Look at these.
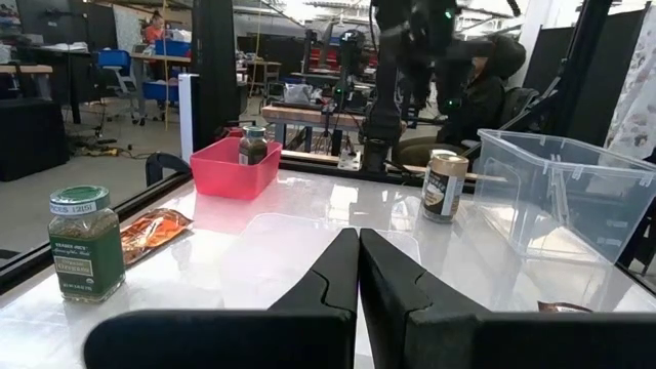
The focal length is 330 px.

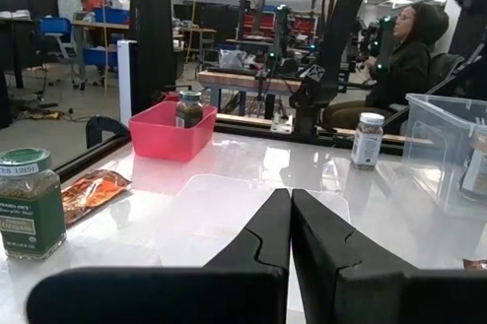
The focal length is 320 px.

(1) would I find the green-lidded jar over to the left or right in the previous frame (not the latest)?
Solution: left
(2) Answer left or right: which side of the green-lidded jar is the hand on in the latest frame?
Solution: right
